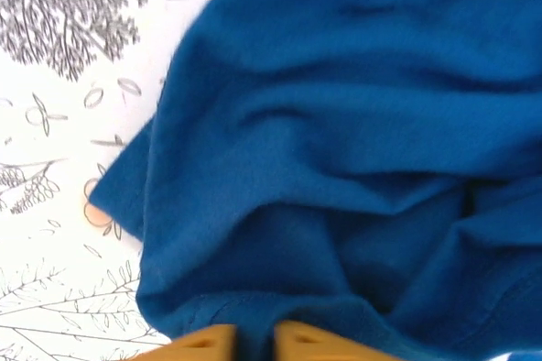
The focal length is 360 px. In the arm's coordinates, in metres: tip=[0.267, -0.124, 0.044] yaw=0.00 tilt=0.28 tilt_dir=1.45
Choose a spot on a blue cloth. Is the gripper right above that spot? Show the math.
Blue cloth: pixel (334, 171)
Where the gripper would land: (255, 340)
Error right in the image ≈ 0.027 m
Error up in the image ≈ 0.041 m
Image right, in the arm's axes = (cos(yaw), sin(yaw)) = (cos(0.00), sin(0.00)) = (1.000, 0.000)
Image up, in the arm's axes = (-sin(yaw), cos(yaw)) = (0.000, 1.000)
Move = error right × image right + error up × image up = 0.027 × (1.000, 0.000) + 0.041 × (0.000, 1.000) = (0.027, 0.041) m
Goal = tip + move = (0.267, -0.124) + (0.027, 0.041) = (0.294, -0.083) m
Distance to move = √(0.027² + 0.041²) = 0.049 m
Lined up (within 0.02 m)? 0.049 ≥ 0.02, so no
